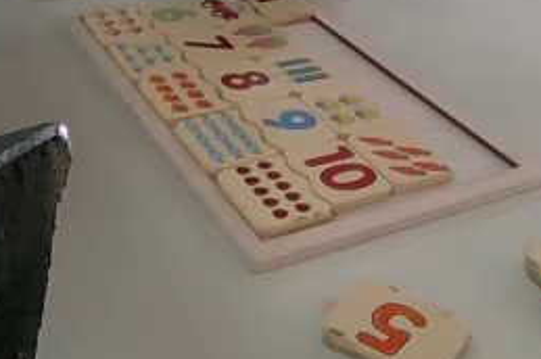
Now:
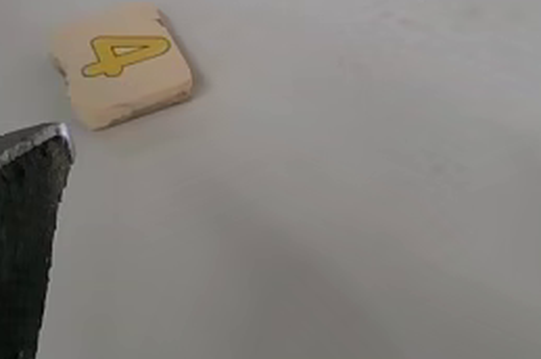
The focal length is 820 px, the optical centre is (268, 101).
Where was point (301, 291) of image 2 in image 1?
out of view
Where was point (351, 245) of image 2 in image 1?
out of view
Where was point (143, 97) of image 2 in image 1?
out of view
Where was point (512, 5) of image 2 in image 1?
out of view
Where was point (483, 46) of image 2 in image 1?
out of view
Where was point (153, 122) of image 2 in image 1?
out of view
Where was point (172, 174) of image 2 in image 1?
out of view
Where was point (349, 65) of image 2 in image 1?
out of view
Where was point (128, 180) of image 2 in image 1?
out of view
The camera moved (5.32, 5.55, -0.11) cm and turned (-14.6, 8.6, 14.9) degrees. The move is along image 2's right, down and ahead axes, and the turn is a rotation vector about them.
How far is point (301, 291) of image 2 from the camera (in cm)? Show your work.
In image 1: out of view, so can't triangulate
Depth by eye: about 14.2 cm
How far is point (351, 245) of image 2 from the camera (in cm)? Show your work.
In image 1: out of view, so can't triangulate
Depth by eye: about 14.9 cm
